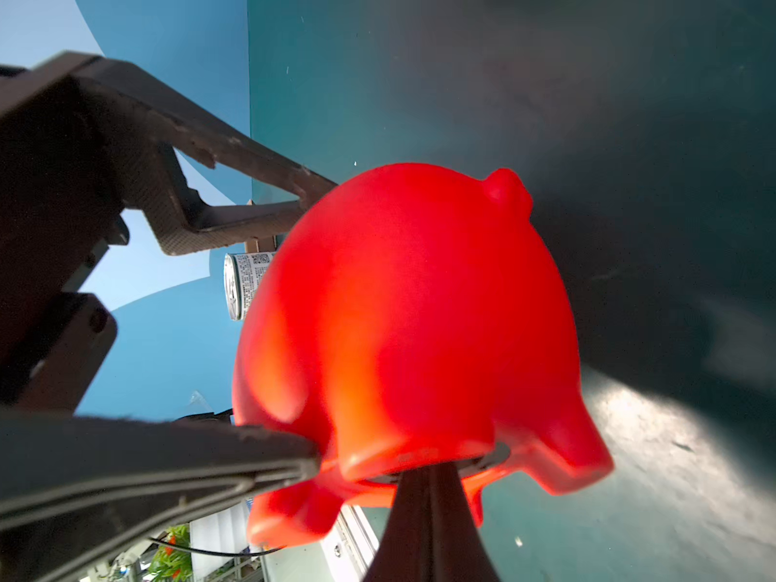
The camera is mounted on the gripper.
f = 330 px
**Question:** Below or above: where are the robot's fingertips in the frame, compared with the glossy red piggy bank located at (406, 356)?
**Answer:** below

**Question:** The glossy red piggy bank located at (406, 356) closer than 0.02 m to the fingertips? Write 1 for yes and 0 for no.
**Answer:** 0

